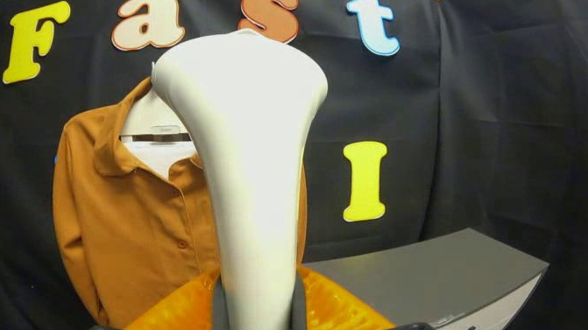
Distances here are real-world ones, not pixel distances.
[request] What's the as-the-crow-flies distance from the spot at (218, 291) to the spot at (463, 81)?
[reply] 117.8 cm.
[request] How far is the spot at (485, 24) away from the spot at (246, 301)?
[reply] 126.6 cm.
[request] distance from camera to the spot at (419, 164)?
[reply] 103.6 cm.
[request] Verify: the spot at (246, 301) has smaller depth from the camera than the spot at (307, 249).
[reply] Yes.
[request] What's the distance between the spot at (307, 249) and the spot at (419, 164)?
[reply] 55.5 cm.
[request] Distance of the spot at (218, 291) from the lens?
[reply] 11.0 cm.
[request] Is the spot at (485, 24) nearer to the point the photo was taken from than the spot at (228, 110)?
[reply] No.
